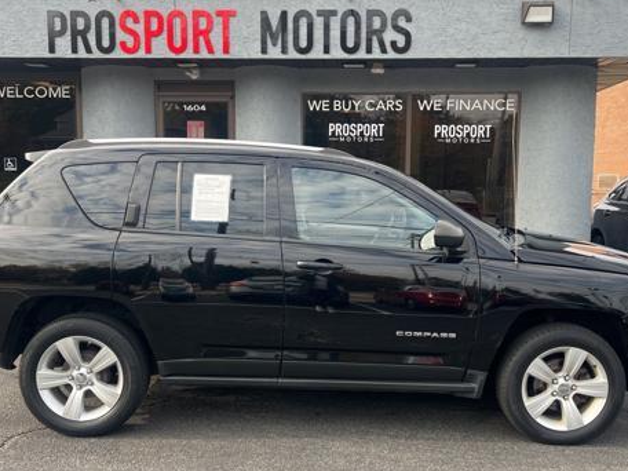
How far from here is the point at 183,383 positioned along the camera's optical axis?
446 cm

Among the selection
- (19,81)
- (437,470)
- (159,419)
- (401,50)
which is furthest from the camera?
(19,81)

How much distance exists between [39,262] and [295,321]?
1.66m

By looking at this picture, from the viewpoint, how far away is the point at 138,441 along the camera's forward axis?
4.31 metres

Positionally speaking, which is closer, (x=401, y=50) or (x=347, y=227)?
(x=347, y=227)

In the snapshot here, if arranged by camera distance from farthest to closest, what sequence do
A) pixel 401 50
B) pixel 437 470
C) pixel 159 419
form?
pixel 401 50 > pixel 159 419 > pixel 437 470

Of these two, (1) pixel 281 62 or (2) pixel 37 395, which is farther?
(1) pixel 281 62

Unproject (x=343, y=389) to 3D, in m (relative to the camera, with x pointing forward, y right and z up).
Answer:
(4.39, 0.19, -1.00)

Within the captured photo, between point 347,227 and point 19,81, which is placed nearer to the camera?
point 347,227

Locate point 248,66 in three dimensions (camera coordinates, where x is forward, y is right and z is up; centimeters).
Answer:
(1001, -95, 245)

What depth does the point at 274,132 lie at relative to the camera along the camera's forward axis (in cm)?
1012

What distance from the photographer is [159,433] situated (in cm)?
446

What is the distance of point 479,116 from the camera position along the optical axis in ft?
33.8

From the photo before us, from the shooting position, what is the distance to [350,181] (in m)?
4.44

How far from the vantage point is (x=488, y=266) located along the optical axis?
4.24m

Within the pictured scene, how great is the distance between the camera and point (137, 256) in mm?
4313

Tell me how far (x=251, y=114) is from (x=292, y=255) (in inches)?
246

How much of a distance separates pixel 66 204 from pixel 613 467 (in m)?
3.78

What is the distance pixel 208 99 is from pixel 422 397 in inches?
265

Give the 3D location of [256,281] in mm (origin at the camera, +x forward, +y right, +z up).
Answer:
(4266, -358, -291)

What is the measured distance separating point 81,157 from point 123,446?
6.23 ft

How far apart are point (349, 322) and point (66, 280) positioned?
180 cm

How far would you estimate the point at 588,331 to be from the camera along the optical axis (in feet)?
14.0
